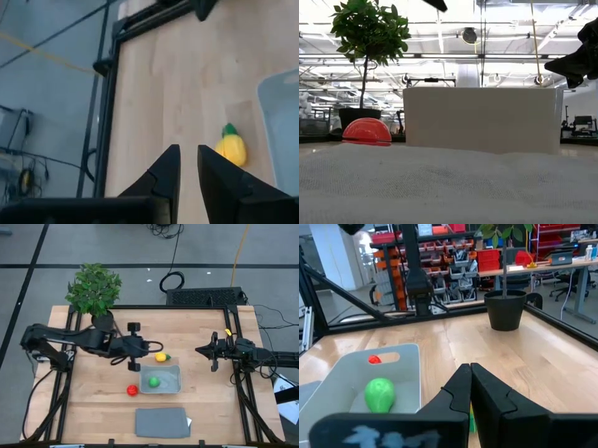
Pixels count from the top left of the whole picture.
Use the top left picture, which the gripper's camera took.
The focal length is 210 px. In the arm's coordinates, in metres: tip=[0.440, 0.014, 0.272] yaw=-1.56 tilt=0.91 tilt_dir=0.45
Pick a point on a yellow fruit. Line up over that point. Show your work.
Yellow fruit: pixel (231, 148)
Spot straight below the gripper: (263, 198)
Offset right in the picture ≈ -0.029 m
Offset up in the picture ≈ 0.072 m
Picture right, in the arm's axes = (cos(yaw), sin(yaw)) = (cos(-1.56), sin(-1.56)) = (0.011, -1.000)
Picture up, in the arm's axes = (-sin(yaw), cos(yaw)) = (1.000, 0.011)
Move = offset right * picture right + offset up * picture up = -0.029 * (0.011, -1.000) + 0.072 * (1.000, 0.011) = (0.072, 0.030) m
Goal = tip + move = (0.440, 0.014) + (0.072, 0.030) = (0.512, 0.044) m
Length of the move = sqrt(0.072^2 + 0.030^2) = 0.078 m
Lined up before moving (within 0.02 m)? 0.078 >= 0.02, so no
